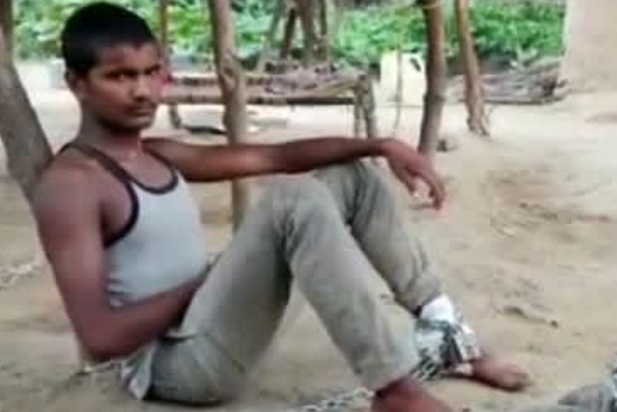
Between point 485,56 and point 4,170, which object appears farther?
point 485,56

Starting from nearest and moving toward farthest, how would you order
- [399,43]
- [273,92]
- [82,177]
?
[82,177] → [273,92] → [399,43]

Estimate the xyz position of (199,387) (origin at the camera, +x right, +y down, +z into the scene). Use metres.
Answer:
(-0.26, 0.42, 4.24)

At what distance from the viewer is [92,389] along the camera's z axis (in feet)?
14.8

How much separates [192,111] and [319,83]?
12.2 feet

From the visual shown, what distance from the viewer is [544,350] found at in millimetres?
5108

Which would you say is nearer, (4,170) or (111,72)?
(111,72)

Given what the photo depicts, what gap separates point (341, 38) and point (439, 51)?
8.09m

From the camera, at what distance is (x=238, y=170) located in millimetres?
4462

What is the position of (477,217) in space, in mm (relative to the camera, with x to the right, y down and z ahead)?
(715, 49, 7662)

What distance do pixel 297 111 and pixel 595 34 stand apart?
9.11 feet

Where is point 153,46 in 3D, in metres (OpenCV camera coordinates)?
(-0.35, -0.36, 4.14)

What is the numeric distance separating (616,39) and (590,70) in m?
0.30

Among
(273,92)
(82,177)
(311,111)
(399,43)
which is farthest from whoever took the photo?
(399,43)

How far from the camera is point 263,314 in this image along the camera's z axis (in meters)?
4.15

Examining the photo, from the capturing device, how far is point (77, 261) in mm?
3904

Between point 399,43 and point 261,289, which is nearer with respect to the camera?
point 261,289

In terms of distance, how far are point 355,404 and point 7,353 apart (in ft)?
4.16

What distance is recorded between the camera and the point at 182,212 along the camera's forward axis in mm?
4250

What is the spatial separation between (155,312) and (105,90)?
51cm

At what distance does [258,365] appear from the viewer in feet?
14.6

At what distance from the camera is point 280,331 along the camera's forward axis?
483 cm

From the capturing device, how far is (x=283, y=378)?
15.1 feet
